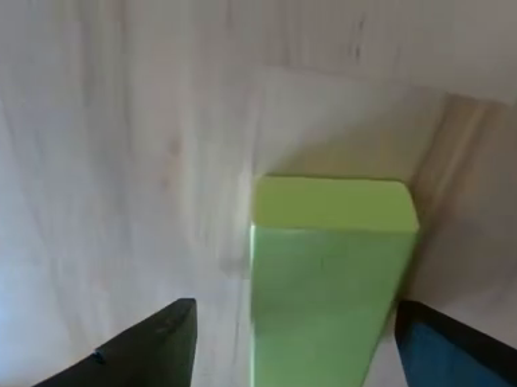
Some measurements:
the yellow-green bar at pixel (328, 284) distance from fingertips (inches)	1.1
